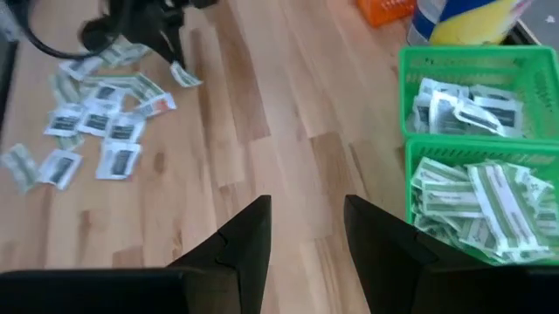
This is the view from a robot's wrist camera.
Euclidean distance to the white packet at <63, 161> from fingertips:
43.0 centimetres
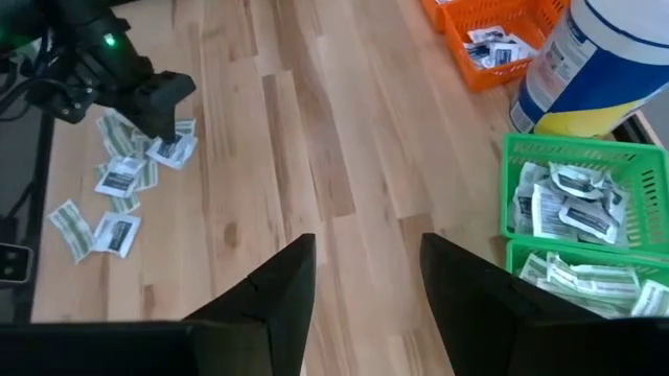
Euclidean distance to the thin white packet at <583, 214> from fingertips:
32.0 centimetres
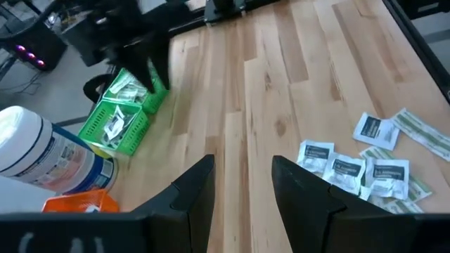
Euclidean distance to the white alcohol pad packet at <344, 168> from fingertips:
28.9 centimetres
